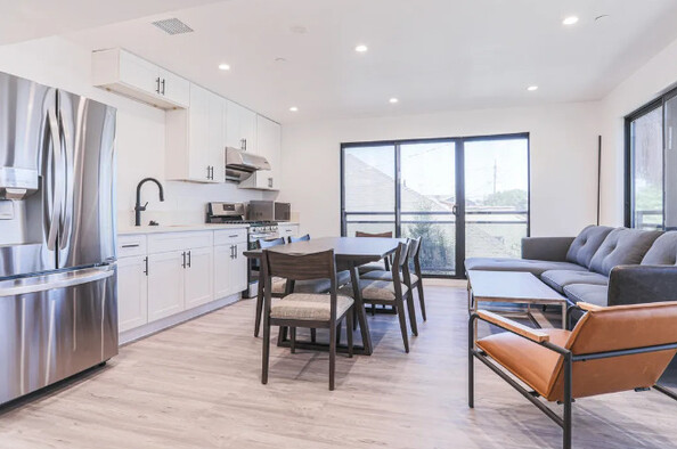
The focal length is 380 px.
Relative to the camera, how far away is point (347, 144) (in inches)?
243

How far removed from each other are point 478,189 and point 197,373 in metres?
4.59

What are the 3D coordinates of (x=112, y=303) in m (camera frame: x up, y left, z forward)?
(-0.55, 1.57, 2.64)

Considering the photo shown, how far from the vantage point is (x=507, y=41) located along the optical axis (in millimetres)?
3269

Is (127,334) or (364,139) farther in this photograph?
(364,139)

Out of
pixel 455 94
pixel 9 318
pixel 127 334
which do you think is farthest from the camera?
pixel 455 94

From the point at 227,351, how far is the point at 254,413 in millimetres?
996

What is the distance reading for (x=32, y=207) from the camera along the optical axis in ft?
7.03

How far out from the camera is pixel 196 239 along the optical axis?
3872 mm

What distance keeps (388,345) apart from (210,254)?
214 cm

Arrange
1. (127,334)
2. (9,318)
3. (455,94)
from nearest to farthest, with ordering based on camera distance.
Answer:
1. (9,318)
2. (127,334)
3. (455,94)

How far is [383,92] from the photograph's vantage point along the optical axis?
471cm

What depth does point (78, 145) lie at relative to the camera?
2.38m

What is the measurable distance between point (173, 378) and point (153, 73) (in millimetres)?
2865

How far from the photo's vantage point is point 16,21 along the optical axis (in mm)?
2199

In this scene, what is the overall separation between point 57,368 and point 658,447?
10.3ft

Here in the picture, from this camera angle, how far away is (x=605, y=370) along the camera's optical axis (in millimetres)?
1557

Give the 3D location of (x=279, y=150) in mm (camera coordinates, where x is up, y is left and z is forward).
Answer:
(1237, 988, 6386)

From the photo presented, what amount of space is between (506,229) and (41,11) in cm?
555

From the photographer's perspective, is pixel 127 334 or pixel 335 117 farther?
pixel 335 117

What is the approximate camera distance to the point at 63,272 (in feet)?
7.48

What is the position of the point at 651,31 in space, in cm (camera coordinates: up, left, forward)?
(157, -255, 312)

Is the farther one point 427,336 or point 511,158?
point 511,158
